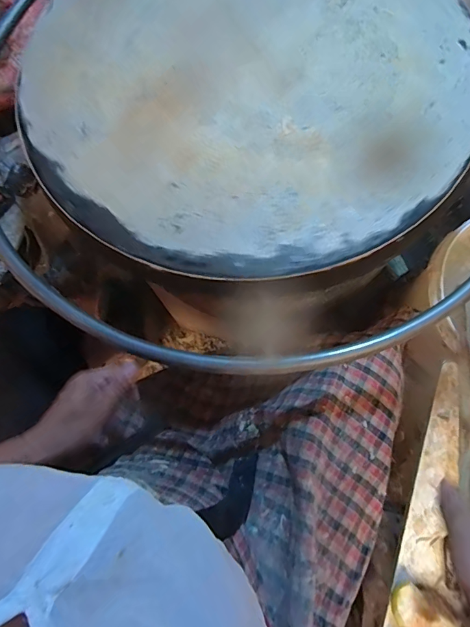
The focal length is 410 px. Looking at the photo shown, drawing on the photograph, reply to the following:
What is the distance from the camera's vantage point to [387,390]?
1.786ft

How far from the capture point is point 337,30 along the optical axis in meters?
0.52

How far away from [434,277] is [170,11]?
1.851 ft

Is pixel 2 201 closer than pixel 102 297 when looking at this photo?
Yes

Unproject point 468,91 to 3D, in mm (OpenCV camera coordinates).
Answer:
(311, -295, 480)

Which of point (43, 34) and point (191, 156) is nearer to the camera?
point (191, 156)

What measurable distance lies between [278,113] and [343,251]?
203 millimetres

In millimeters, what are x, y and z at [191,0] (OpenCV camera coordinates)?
(-64, -452, 544)

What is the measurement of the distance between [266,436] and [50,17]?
0.69 m

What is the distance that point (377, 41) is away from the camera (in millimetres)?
507

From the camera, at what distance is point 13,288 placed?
0.75 metres

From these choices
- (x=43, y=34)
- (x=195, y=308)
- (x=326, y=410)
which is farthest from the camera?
(x=195, y=308)

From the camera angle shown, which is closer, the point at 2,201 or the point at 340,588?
the point at 340,588

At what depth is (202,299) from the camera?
120.7cm

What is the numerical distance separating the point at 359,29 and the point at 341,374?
0.48 metres

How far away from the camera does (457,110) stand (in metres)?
0.48

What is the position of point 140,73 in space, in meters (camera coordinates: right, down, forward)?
(-0.129, -0.329, 0.536)

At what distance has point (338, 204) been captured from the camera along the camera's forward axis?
464 millimetres

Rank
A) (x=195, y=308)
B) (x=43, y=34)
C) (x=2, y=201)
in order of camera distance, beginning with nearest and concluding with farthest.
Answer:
(x=43, y=34)
(x=2, y=201)
(x=195, y=308)

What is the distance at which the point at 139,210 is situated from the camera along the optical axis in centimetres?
49.2

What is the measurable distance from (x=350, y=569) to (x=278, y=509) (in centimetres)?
10.2

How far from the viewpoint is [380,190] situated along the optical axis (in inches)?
18.24

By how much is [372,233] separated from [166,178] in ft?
0.85
